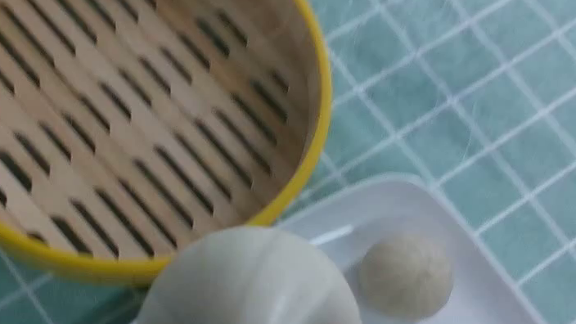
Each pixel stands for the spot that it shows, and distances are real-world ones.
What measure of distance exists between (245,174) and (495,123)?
178 millimetres

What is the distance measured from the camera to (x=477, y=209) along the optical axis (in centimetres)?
47.7

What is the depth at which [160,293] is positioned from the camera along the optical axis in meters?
0.120

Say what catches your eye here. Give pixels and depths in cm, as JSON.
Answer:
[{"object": "squeezed bun", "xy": [248, 301], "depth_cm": 10.6}, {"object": "basket", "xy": [113, 80], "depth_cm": 42.1}]

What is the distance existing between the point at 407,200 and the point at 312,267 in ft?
1.104

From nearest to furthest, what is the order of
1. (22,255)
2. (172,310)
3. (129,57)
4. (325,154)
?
(172,310)
(22,255)
(129,57)
(325,154)

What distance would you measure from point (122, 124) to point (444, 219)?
0.642 ft

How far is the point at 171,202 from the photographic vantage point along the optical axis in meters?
0.412

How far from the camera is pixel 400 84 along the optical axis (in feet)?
1.618

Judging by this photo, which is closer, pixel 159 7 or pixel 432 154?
pixel 159 7

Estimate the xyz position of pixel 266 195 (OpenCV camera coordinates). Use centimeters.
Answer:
(-1.2, 1.9, 41.9)

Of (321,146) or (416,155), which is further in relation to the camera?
(416,155)

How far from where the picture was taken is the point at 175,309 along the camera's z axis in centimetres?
11.6

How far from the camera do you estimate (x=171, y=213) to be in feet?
1.329

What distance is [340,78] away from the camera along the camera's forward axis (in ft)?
1.592

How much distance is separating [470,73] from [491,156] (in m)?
0.058

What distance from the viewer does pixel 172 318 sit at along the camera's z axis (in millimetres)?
116

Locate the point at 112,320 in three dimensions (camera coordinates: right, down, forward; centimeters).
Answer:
(-9.8, 8.9, 40.3)
